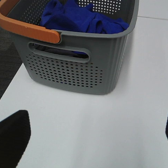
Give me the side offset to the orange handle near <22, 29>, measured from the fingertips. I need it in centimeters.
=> 12.5 cm left.
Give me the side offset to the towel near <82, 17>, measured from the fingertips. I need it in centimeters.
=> 4.0 cm left.
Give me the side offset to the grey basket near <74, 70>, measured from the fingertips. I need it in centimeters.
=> 4.5 cm left.
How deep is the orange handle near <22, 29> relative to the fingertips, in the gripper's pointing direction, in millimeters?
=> 203 mm.
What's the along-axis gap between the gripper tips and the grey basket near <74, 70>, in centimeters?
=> 24.1 cm.
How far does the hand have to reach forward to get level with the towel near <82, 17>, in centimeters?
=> 41.5 cm.
